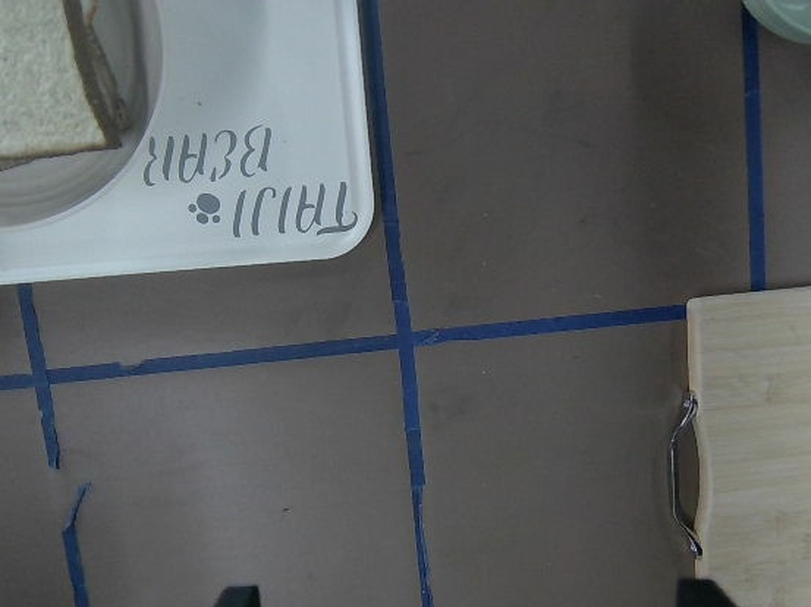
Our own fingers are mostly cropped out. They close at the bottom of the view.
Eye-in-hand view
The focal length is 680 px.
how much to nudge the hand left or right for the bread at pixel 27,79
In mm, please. Left by 190 mm
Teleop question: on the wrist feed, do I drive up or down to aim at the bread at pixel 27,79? Up
